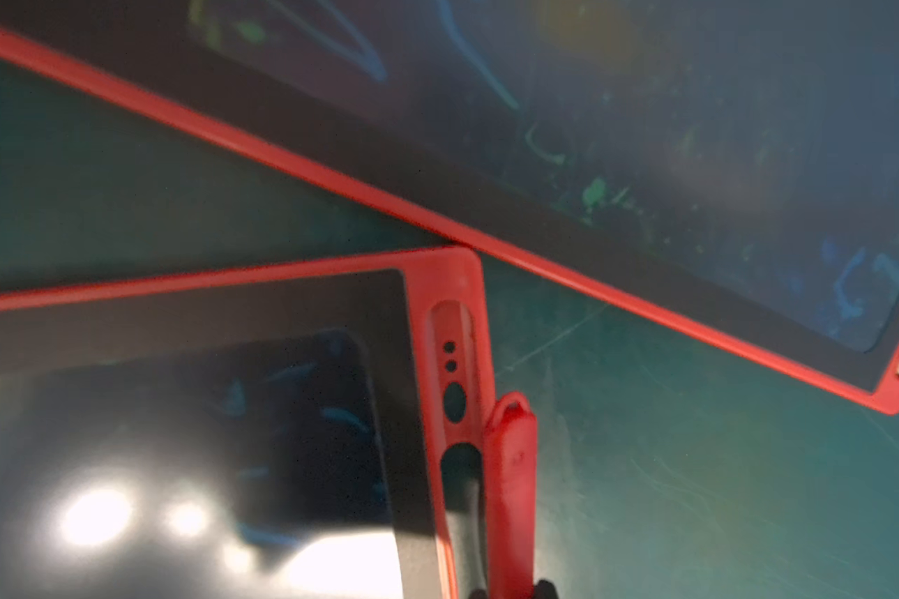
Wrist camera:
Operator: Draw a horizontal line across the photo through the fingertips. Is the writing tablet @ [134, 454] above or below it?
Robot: above
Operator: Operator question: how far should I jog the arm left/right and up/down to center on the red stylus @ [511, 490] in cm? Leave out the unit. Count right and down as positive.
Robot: (0.1, -3.1)
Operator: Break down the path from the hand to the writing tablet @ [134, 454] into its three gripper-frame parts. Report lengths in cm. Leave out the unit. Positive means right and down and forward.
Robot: (-6.5, -3.3, 0.2)
